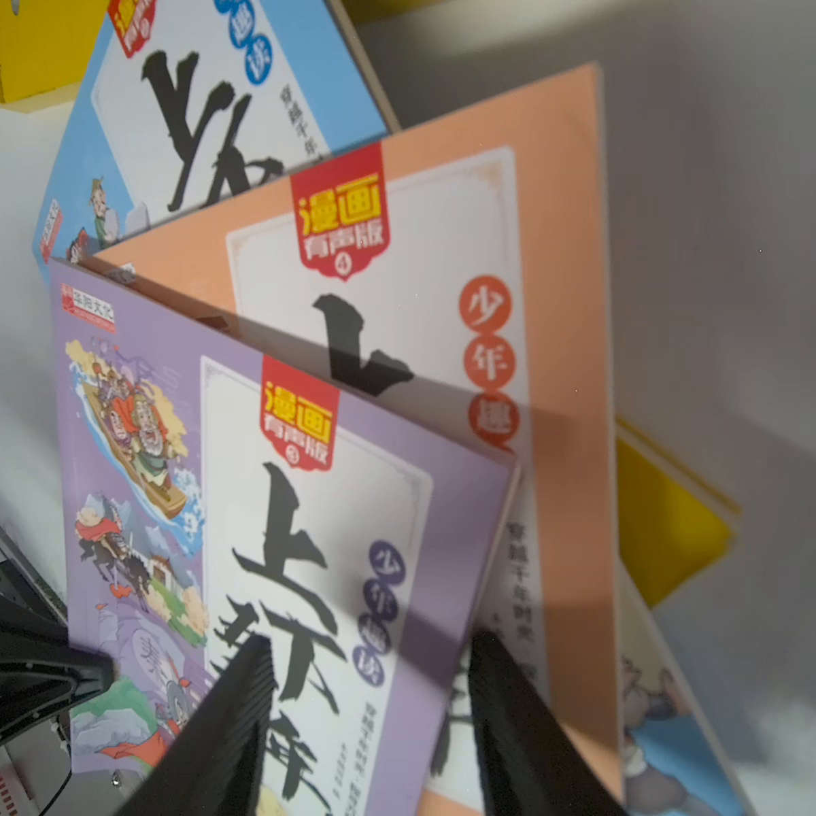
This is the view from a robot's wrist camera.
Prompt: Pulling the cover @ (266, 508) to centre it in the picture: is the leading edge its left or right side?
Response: Right

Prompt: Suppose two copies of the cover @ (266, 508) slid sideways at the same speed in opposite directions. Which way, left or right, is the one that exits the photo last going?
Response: Right

